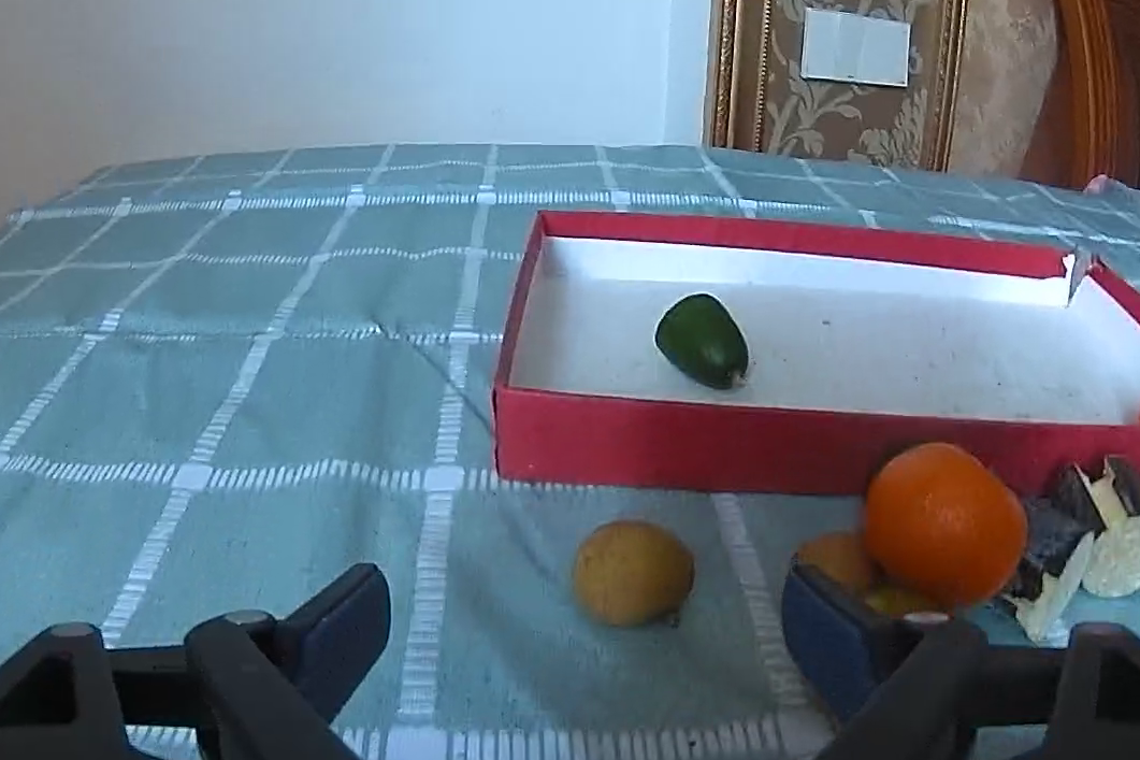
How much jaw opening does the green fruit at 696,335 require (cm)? about 2.8 cm
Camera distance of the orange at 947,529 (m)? about 0.169 m
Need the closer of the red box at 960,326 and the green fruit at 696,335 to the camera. the green fruit
